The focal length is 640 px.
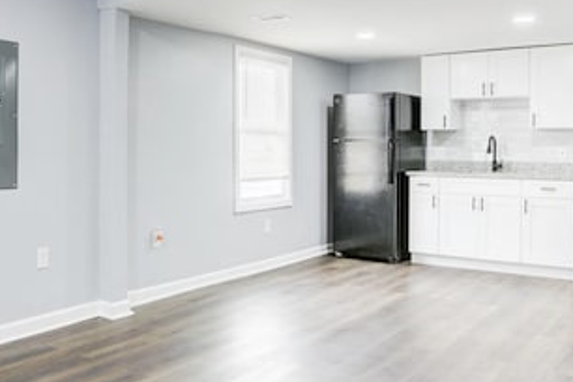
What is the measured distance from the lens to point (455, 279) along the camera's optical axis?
225 inches

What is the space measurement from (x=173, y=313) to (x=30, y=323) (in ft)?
3.07

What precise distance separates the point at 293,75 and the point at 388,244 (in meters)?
1.95

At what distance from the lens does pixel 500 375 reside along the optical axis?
133 inches

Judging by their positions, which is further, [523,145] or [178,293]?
[523,145]

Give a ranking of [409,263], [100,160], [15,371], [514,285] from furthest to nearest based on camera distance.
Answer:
[409,263], [514,285], [100,160], [15,371]

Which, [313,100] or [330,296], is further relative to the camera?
[313,100]

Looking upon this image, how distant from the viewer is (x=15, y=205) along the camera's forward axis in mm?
3862

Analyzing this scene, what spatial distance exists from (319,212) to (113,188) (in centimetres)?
302

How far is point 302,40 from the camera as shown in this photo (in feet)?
18.6

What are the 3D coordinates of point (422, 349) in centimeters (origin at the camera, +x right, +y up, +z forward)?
(78, -90, 378)

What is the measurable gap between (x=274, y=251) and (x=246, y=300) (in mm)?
1364

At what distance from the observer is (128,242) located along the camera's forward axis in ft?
15.2

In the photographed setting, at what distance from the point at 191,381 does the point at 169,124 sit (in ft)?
7.51

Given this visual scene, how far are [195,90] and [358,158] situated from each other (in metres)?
2.09

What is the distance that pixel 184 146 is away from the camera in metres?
5.12

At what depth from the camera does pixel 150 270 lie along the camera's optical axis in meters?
4.86

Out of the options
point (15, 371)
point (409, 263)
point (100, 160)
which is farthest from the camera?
point (409, 263)

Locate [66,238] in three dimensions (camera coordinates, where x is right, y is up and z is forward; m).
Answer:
(-1.43, -0.30, 4.18)

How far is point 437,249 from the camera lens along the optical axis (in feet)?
20.8

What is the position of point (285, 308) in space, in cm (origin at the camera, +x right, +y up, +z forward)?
(-1, -83, 467)

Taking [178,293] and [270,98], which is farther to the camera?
[270,98]

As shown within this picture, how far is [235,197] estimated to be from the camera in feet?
18.6
